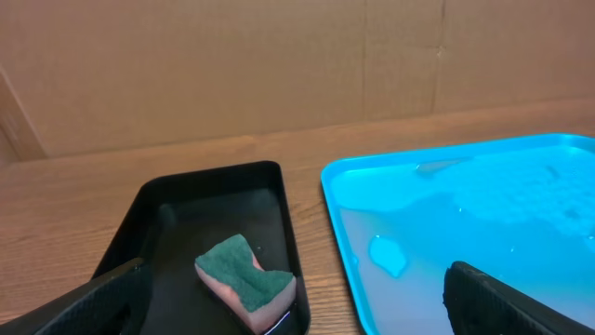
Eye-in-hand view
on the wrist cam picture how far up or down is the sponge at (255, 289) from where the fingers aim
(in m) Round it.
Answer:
down by 0.13m
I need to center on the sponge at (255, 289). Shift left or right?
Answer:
left
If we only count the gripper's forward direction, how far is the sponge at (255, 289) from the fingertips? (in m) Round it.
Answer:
~0.11m
